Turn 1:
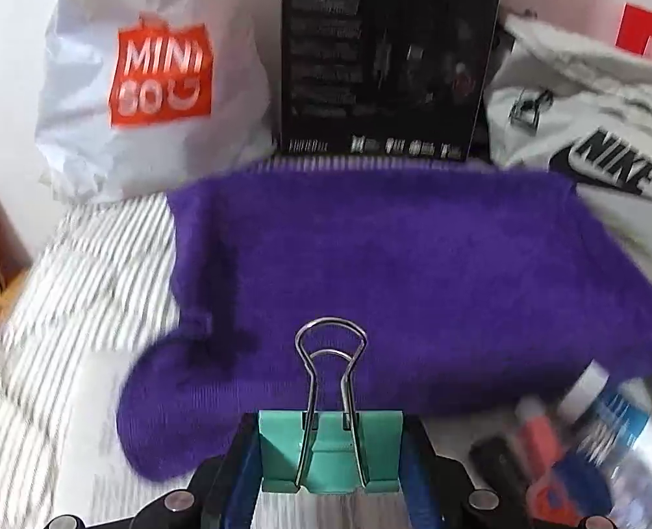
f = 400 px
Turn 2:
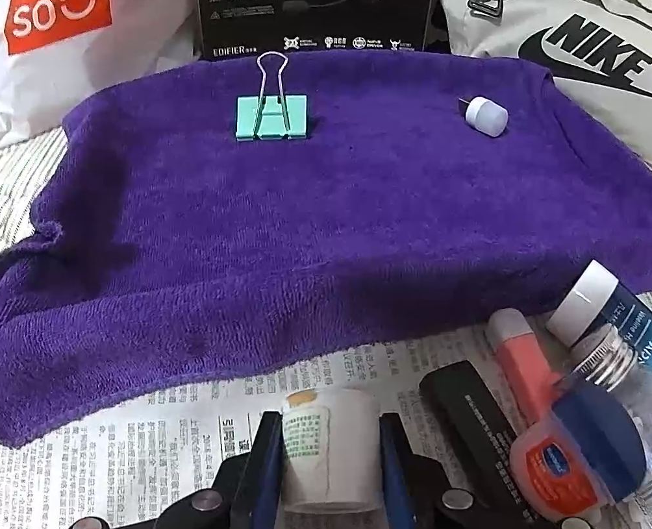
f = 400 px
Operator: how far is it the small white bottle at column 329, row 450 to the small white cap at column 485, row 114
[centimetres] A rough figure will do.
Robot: Roughly 23 cm
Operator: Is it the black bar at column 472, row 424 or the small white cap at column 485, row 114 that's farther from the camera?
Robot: The small white cap
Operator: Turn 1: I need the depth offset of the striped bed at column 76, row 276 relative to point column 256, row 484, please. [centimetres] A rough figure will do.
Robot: Roughly 18 cm
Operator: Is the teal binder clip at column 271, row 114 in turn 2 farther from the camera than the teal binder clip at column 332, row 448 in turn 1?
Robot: Yes
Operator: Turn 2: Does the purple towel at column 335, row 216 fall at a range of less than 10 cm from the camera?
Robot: No
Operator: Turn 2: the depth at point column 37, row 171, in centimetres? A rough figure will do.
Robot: Roughly 24 cm
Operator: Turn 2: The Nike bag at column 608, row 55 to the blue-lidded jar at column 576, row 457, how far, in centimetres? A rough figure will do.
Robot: Roughly 34 cm
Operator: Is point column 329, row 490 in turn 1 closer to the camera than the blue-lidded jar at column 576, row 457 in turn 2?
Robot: No
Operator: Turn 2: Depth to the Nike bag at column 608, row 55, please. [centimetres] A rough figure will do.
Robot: Roughly 25 cm
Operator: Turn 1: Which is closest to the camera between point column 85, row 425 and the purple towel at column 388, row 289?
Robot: Point column 85, row 425
